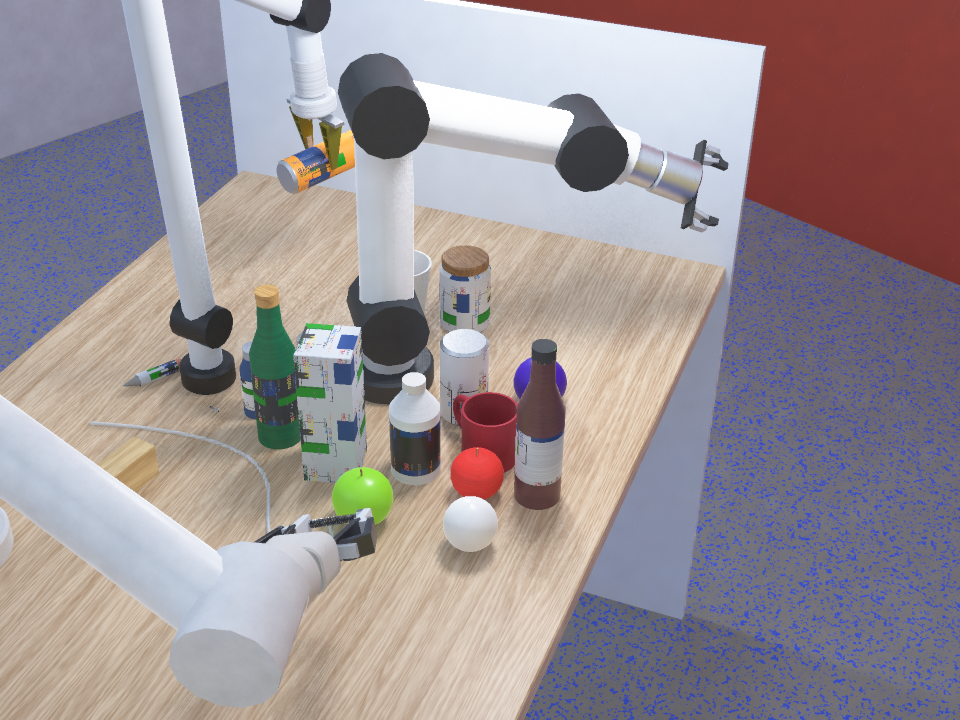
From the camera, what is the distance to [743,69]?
195.6cm

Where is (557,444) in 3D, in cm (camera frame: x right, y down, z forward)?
(9.5, 10.4, 160.2)

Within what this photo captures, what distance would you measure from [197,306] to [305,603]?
64.2 centimetres

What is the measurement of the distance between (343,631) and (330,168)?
29.40 inches

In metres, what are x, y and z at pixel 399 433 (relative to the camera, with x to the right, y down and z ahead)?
(-0.101, 0.093, 1.648)

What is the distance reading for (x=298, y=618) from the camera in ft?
3.99

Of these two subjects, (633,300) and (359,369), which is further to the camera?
(633,300)

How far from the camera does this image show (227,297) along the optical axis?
2054 mm

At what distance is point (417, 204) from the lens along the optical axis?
7.573 feet

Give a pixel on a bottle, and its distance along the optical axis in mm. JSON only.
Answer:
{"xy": [273, 374], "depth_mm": 1676}

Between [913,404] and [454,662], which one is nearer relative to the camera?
[454,662]

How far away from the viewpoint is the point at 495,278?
211.0 centimetres

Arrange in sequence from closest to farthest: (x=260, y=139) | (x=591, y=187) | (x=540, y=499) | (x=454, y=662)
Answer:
1. (x=454, y=662)
2. (x=540, y=499)
3. (x=591, y=187)
4. (x=260, y=139)

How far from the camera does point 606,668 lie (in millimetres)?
2507

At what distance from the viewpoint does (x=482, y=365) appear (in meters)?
1.74

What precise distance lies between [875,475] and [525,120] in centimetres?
164.9

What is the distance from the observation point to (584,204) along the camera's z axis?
2183 millimetres

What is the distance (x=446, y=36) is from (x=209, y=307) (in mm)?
639
